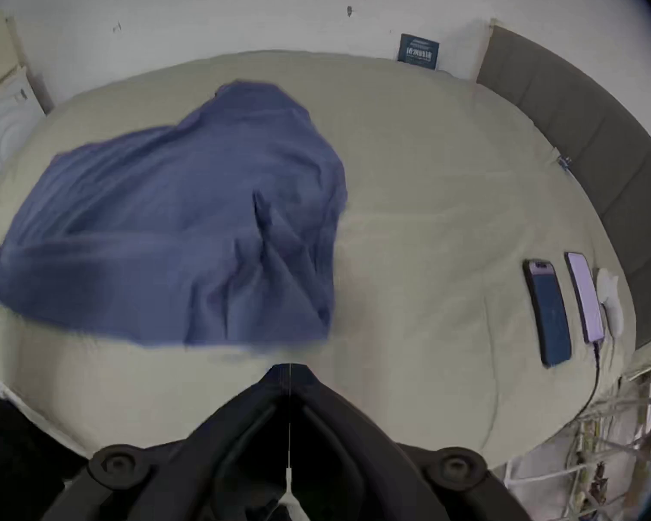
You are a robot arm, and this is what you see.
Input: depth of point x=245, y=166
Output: 284 millimeters
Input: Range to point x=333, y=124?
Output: 372 millimeters
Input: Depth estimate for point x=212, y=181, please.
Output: 270 millimeters
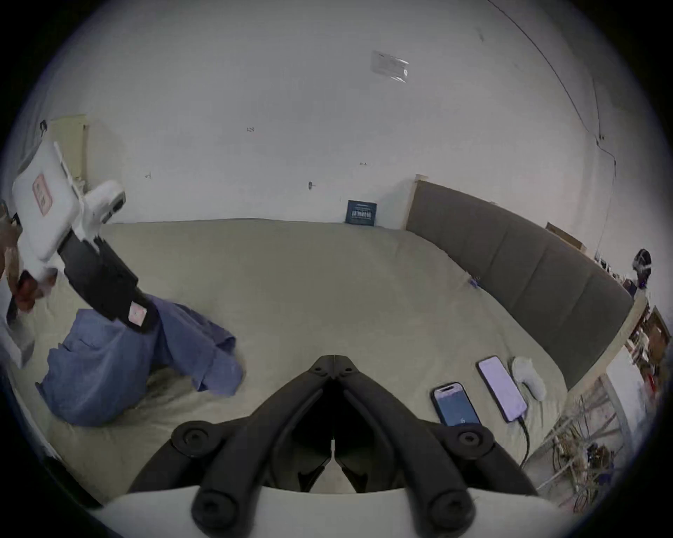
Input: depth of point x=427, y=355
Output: 350 millimeters
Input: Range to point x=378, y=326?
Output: 412 millimeters
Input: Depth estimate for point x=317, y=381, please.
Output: 80 millimeters
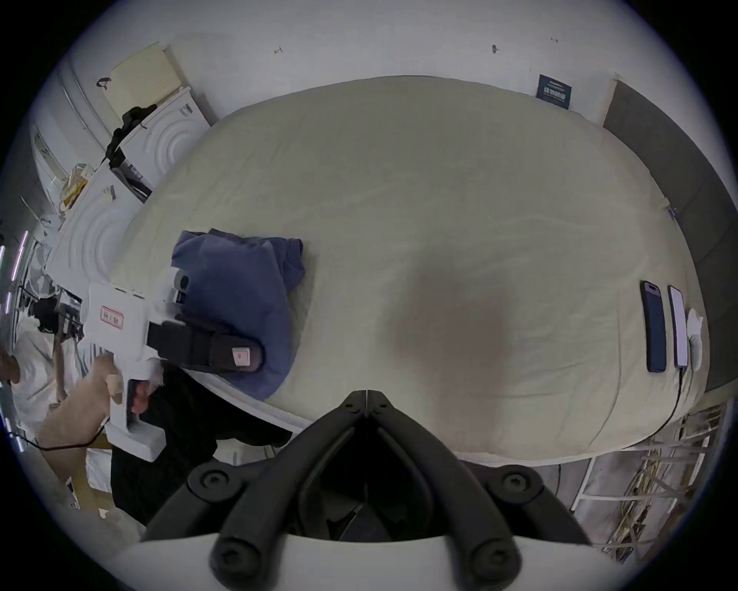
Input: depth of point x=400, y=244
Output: 247 millimeters
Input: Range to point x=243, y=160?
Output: 408 millimeters
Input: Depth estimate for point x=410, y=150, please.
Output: 315 millimeters
